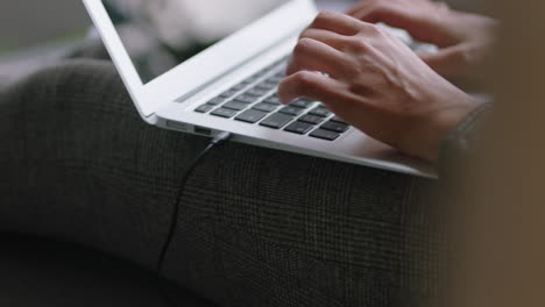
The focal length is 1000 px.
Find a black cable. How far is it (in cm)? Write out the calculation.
Location: (182, 190)
Edge pixels: (157, 271), (221, 133)
Apparent size = √((221 − 157)² + (271 − 133)²) = 152 px
Real size ≈ 10.3 cm
Depth = focal length × real size / apparent size = 1000 × 10.3 / 152 = 67.8 cm
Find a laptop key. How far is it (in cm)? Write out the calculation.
Location: (250, 115)
Edge pixels: (235, 118), (266, 114)
Apparent size = √((266 − 235)² + (118 − 114)²) = 31 px
Real size ≈ 2.1 cm
Depth = focal length × real size / apparent size = 1000 × 2.1 / 31 = 67.7 cm
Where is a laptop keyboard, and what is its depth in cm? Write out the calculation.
Location: (270, 109)
Edge pixels: (199, 106), (349, 127)
Apparent size = √((349 − 199)² + (127 − 106)²) = 151 px
Real size ≈ 10.5 cm
Depth = focal length × real size / apparent size = 1000 × 10.5 / 151 = 69.5 cm
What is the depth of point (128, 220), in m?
0.742
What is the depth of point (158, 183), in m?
0.704
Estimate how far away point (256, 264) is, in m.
0.669
